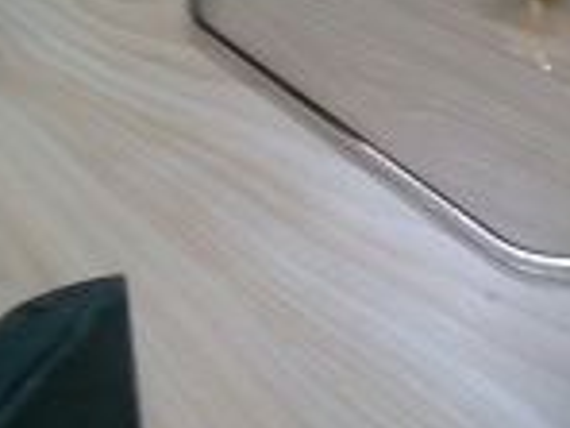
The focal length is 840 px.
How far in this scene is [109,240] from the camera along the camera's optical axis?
1.032 feet

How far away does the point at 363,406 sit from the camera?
0.25m

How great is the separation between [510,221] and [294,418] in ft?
0.34

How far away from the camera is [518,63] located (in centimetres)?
34.0

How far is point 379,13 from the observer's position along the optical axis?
0.38 metres

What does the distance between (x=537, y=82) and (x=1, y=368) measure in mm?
291

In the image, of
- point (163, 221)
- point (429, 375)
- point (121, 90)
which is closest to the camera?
point (429, 375)

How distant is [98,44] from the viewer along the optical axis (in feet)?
1.29

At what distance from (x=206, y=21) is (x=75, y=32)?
60 millimetres

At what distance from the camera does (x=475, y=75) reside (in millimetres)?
339

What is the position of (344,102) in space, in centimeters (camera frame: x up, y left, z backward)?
(4.5, -2.5, -34.2)

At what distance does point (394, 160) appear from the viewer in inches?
12.37

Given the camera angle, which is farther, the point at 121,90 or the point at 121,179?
the point at 121,90

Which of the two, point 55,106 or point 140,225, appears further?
point 55,106

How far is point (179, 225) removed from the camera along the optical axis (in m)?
0.31

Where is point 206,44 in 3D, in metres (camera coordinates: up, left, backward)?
(0.074, 0.033, -0.382)
